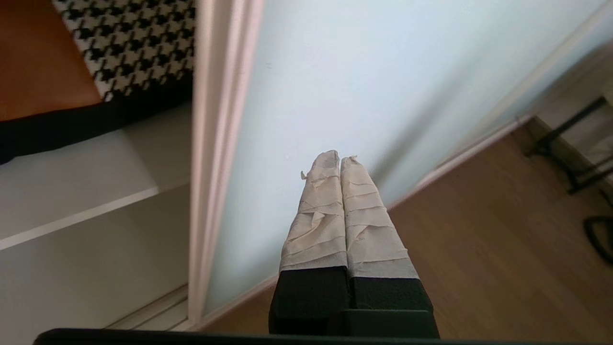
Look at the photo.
Is the spot at (x=47, y=19) nearer to the camera than the spot at (x=526, y=178), or the other way round? -> Between the spot at (x=526, y=178) and the spot at (x=47, y=19), the one more in the foreground is the spot at (x=47, y=19).
What's the distance between the cushion at (x=95, y=63) and the shelf at (x=86, y=187)? -> The real-world distance between the cushion at (x=95, y=63) and the shelf at (x=86, y=187) is approximately 5.6 inches.
Depth of the spot at (x=436, y=198) from the viewer? -> The spot at (x=436, y=198) lies at roughly 53.6 inches from the camera.
By how much does the camera's distance to the spot at (x=537, y=321) exceed its distance to the shelf at (x=86, y=187)? -> Relative to the shelf at (x=86, y=187), the spot at (x=537, y=321) is further back by 31.3 inches.
Which has more distance from the camera: the cushion at (x=95, y=63) or the spot at (x=470, y=216)? -> In terms of distance to the camera, between the spot at (x=470, y=216) and the cushion at (x=95, y=63) the larger belongs to the spot at (x=470, y=216).
In this picture, how far from the camera is the spot at (x=480, y=288)? -> Looking through the camera, the spot at (x=480, y=288) is about 46.0 inches away.
Looking at this photo, what's the depth of the spot at (x=545, y=282)? -> The scene depth at the spot at (x=545, y=282) is 50.2 inches.
